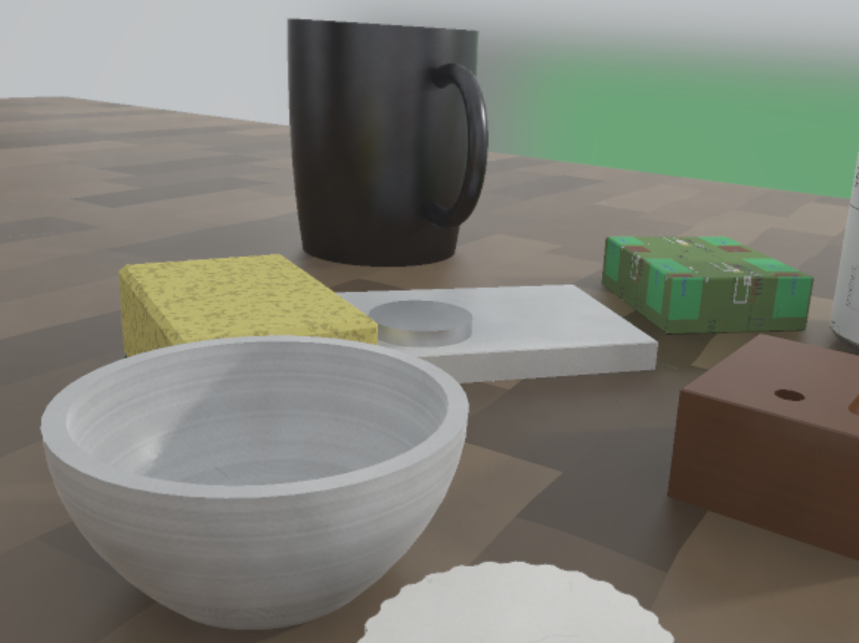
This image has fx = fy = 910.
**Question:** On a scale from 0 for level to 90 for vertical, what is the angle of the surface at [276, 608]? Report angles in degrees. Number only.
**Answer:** 54

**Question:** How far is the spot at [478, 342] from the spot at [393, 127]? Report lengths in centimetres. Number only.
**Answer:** 16.1

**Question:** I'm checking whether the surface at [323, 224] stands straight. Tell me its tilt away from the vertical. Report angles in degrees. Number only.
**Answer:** 6

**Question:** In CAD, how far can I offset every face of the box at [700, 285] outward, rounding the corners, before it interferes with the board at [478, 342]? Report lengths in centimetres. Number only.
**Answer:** 2.6

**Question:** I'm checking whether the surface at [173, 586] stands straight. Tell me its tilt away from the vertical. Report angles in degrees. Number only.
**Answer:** 28

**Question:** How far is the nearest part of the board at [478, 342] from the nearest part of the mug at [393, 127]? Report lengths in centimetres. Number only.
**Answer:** 5.7

